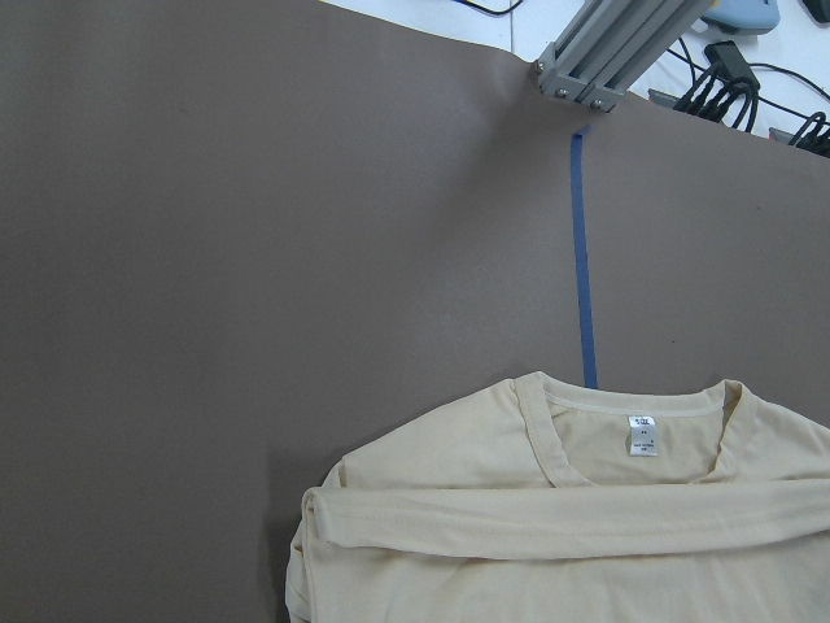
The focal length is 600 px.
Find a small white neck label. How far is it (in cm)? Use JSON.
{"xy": [643, 427], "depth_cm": 40.0}
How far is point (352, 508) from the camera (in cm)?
31.4
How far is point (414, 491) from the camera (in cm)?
33.3
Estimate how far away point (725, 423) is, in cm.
42.7
